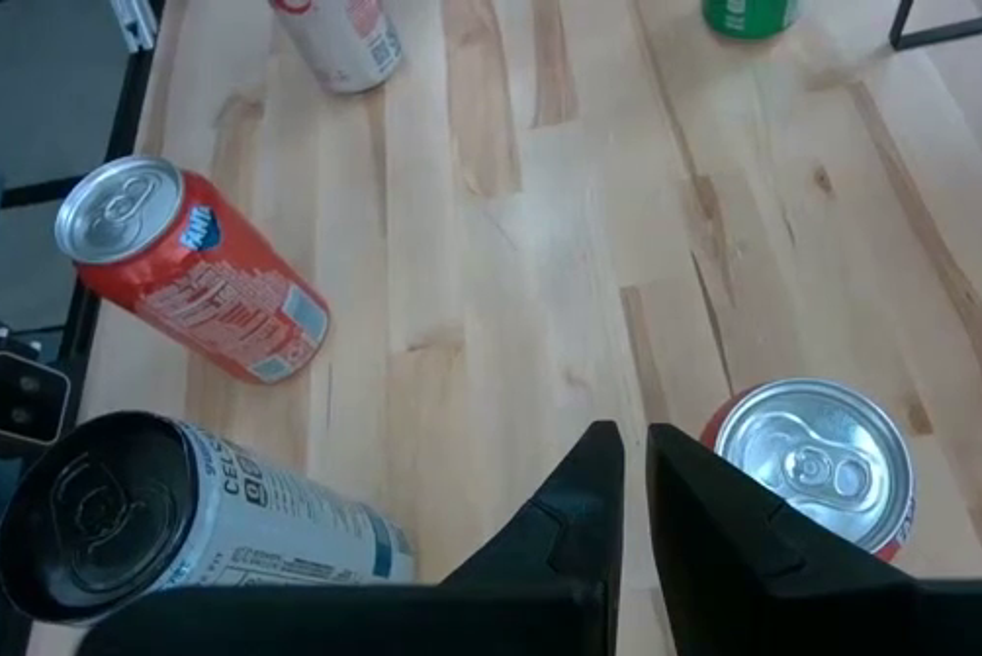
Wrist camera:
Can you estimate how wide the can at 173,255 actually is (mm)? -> 62mm
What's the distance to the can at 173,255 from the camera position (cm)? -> 25.4cm
